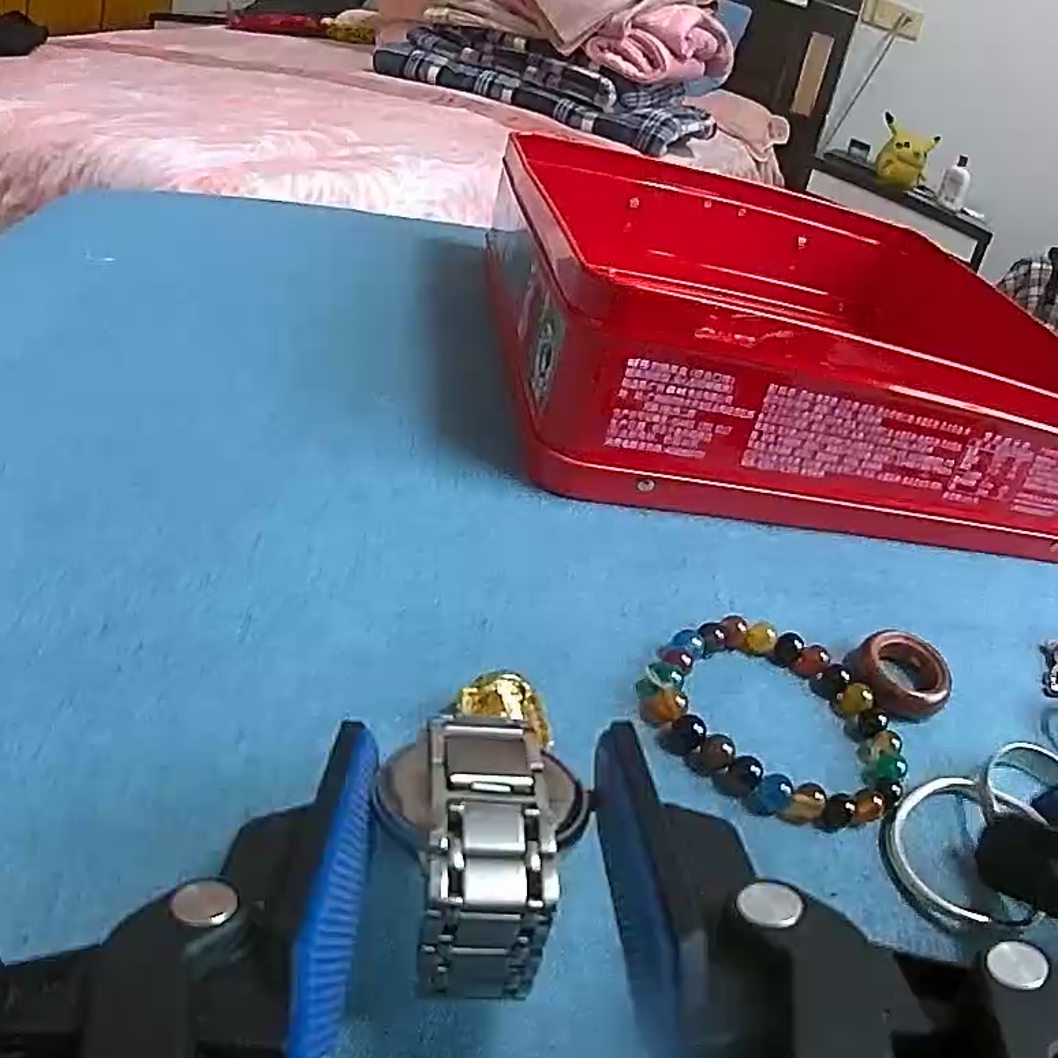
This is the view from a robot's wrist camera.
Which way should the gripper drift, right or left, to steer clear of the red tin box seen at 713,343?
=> left
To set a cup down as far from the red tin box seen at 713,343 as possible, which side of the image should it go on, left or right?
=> left
